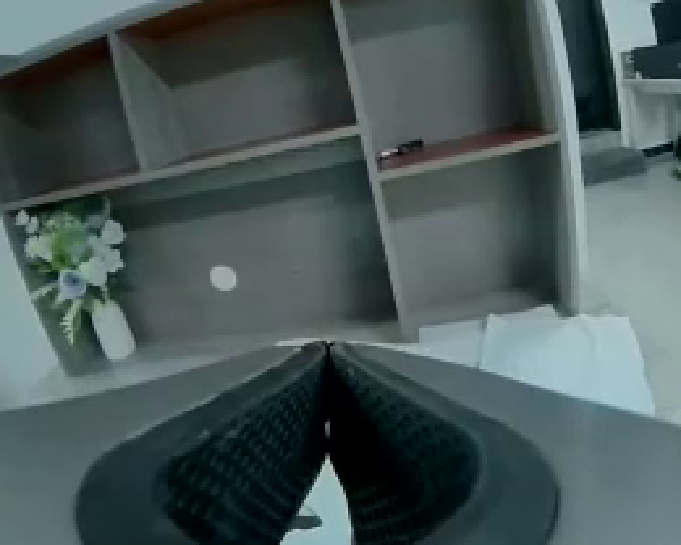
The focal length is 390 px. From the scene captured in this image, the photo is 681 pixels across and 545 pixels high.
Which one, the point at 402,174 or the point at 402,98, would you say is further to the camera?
the point at 402,98

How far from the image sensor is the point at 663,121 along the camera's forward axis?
272.4 cm

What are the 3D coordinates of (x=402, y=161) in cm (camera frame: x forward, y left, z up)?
(52.7, -8.6, 15.1)

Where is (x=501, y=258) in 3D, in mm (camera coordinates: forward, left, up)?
(669, -278, 17)

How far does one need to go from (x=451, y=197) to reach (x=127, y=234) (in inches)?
23.07

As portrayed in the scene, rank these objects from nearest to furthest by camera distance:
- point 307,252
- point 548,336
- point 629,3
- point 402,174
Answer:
point 402,174, point 548,336, point 307,252, point 629,3

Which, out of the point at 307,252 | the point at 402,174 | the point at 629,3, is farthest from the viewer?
the point at 629,3

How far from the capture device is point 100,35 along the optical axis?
42.3cm

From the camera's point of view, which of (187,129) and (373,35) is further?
(187,129)

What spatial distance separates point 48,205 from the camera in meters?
0.569

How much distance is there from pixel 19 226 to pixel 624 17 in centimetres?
402.2

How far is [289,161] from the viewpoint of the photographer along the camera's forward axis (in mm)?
609

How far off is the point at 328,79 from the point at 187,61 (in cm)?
23.7

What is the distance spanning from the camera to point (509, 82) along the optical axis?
53.6 cm

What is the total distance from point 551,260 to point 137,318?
767 mm

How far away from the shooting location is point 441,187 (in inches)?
24.48

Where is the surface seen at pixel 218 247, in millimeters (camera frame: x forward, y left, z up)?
(689, 215, 39)

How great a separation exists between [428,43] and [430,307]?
441 mm

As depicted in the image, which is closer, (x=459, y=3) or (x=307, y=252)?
(x=459, y=3)

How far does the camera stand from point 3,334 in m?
0.846

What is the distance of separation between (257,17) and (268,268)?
0.425m

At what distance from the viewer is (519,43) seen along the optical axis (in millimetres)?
472

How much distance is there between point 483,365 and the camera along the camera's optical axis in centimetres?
53.5
